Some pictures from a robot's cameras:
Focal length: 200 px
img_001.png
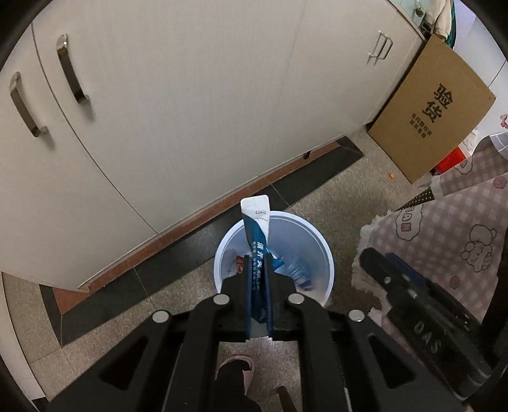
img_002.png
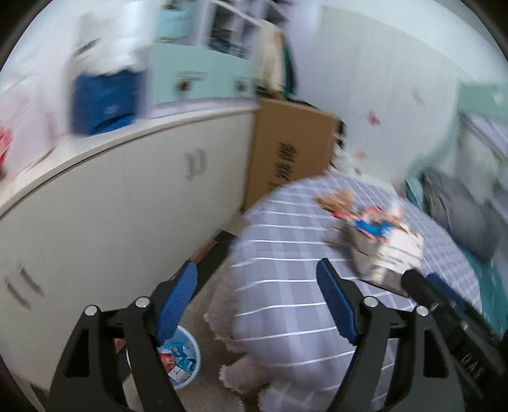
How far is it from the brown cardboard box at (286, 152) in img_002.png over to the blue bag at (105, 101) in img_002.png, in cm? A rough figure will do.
92 centimetres
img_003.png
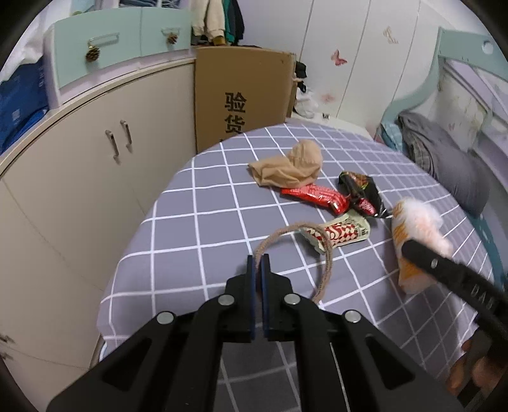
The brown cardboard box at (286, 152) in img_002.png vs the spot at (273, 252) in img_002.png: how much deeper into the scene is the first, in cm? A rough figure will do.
81 centimetres
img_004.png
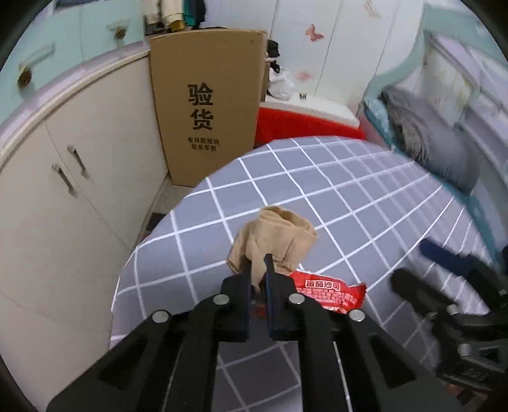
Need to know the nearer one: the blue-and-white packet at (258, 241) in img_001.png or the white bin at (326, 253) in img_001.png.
the blue-and-white packet
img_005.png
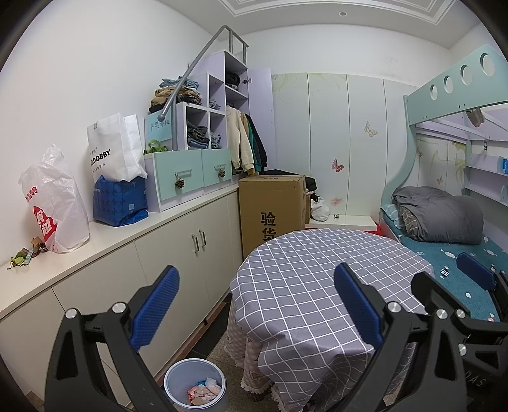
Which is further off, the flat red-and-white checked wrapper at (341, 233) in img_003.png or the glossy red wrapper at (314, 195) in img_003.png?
the glossy red wrapper
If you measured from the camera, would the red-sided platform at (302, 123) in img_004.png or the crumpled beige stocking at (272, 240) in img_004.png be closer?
the crumpled beige stocking
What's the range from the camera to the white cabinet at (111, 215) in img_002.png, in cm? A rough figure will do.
45 centimetres
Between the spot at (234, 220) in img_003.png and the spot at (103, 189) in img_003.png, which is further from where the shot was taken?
the spot at (103, 189) in img_003.png
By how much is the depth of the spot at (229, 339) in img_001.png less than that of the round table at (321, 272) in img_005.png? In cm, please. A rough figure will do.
41 centimetres
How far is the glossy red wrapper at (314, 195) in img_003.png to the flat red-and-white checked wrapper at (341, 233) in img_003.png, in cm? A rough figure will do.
5 centimetres
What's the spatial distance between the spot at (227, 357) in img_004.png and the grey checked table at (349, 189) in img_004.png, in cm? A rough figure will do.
19 centimetres
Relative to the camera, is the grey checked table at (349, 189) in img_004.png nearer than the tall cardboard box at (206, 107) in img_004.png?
yes
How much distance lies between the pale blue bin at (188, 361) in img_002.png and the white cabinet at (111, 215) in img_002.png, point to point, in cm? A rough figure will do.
59 centimetres
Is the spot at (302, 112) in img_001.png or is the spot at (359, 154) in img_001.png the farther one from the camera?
the spot at (359, 154) in img_001.png
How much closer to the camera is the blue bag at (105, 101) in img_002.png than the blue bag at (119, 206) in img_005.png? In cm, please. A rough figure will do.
31 centimetres
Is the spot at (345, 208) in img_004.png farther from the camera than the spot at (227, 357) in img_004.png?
yes
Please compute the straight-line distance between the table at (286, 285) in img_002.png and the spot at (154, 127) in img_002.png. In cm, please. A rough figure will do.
55 centimetres
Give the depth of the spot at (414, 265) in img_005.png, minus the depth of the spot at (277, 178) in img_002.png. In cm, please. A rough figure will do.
-75 centimetres
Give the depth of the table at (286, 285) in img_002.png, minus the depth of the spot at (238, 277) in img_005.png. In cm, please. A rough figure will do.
-27 centimetres
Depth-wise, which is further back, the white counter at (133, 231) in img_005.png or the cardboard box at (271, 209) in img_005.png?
the cardboard box
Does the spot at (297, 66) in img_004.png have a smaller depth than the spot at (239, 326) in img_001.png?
no
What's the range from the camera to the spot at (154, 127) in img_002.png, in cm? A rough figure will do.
49 centimetres
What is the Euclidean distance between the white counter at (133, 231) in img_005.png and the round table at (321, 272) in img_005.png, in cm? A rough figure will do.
67 centimetres
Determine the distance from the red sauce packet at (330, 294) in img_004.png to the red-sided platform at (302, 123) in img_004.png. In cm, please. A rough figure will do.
114 centimetres
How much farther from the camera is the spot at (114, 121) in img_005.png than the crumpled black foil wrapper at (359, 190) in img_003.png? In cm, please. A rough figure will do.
44 centimetres
